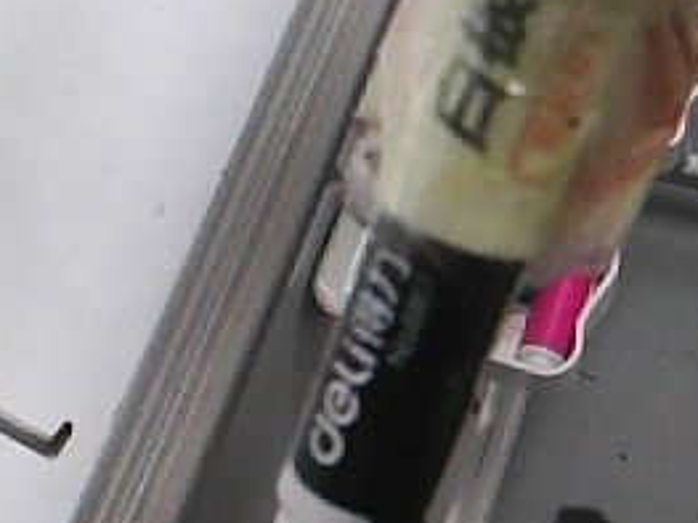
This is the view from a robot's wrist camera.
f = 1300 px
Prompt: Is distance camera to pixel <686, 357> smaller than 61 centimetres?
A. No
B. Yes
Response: A

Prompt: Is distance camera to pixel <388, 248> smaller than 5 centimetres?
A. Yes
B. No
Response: B

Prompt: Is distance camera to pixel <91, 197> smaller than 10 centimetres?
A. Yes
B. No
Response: B

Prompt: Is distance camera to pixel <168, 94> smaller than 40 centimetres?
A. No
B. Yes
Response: B

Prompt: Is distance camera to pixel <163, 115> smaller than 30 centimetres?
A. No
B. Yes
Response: B

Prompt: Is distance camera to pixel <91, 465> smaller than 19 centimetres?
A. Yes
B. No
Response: B

